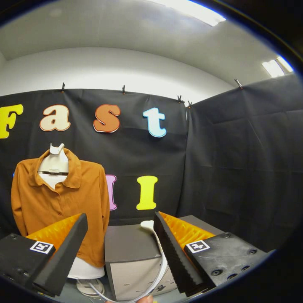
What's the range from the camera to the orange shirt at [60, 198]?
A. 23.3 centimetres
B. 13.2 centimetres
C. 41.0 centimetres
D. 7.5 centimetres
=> C
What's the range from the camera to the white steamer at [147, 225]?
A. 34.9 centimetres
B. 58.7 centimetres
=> B
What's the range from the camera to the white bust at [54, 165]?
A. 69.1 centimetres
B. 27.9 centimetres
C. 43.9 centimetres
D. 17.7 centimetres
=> C
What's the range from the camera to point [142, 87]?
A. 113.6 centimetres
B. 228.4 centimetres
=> A
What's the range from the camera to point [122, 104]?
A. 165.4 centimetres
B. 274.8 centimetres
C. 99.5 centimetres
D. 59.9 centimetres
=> C
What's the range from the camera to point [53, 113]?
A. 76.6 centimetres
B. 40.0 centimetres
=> A
